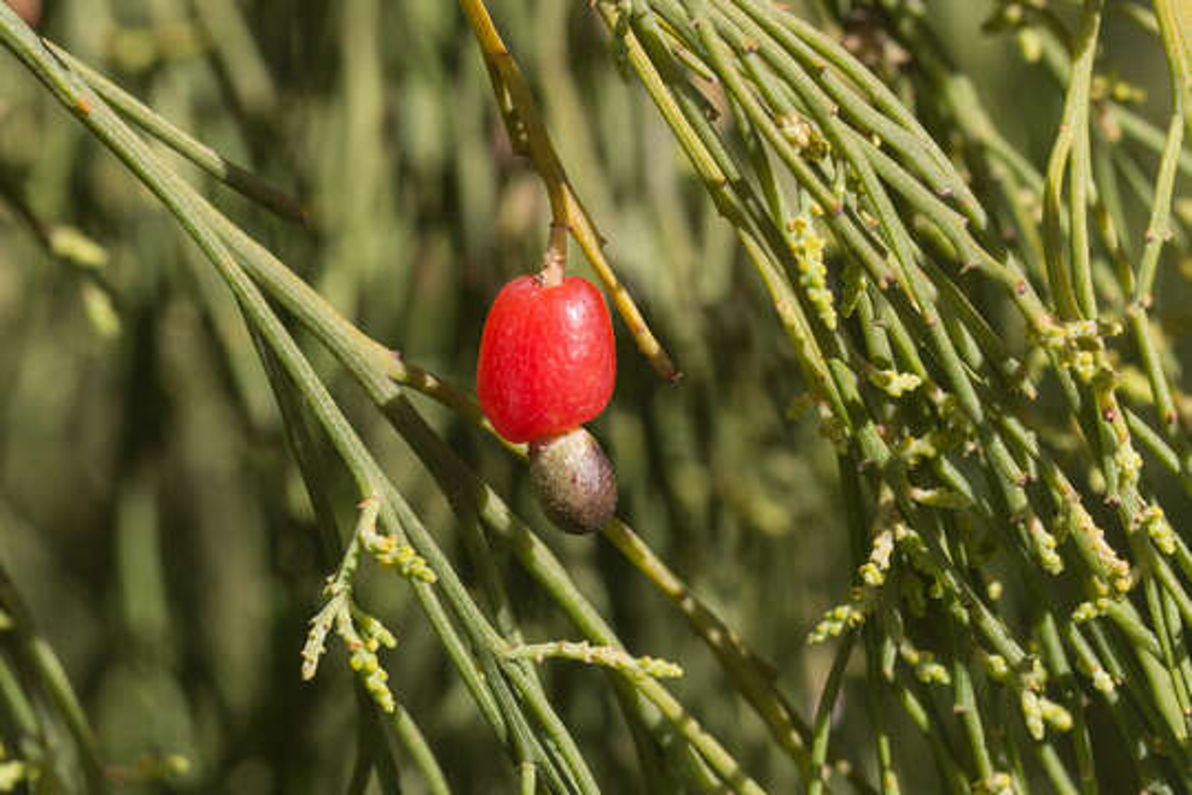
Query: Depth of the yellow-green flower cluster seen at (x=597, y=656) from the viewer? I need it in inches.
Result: Somewhere near 4.0 in.
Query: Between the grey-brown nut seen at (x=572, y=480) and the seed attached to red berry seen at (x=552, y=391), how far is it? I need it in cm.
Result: 0.5 cm or so.
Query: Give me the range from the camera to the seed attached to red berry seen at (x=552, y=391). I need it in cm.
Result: About 10.2 cm.
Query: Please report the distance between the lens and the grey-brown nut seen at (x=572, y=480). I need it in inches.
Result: Looks like 4.0 in.
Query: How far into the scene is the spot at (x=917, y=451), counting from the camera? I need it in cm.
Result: Somewhere near 10.1 cm.
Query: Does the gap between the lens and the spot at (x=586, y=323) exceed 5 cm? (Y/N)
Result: Y
